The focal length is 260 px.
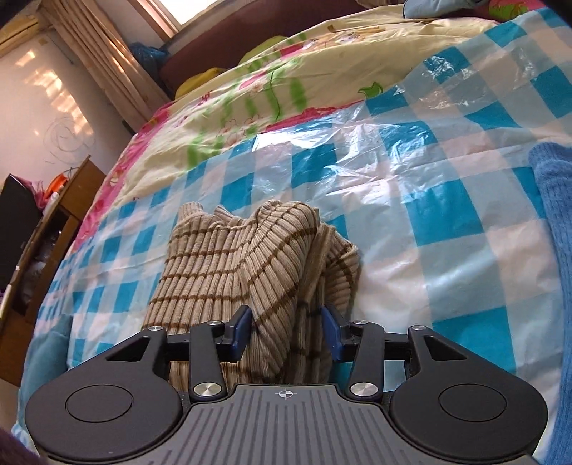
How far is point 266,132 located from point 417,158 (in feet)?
0.822

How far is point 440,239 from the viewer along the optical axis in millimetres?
169

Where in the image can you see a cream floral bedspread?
[322,72]

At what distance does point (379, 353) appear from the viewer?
7.2 centimetres

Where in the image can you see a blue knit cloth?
[554, 222]

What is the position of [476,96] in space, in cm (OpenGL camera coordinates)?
(22.0, 17.4, -21.5)

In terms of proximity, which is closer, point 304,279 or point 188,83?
point 304,279

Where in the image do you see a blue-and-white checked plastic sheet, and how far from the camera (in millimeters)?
[447,229], 170 millimeters

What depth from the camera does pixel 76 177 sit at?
3.773 feet

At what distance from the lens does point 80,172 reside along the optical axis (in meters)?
1.176

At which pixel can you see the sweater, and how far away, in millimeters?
(247, 265), 165 millimeters

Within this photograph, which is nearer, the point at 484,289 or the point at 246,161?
the point at 484,289

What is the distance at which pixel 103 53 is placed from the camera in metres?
1.357

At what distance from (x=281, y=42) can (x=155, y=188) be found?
0.685m

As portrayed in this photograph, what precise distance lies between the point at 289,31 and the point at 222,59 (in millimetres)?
542

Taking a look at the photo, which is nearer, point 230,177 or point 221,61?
point 230,177

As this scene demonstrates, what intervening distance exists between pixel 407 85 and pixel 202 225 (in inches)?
12.32

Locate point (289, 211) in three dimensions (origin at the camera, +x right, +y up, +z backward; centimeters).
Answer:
(0.2, 2.3, -17.7)

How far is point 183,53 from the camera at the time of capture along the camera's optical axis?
156.4cm

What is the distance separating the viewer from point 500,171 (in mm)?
166

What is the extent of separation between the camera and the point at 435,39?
9.37 inches
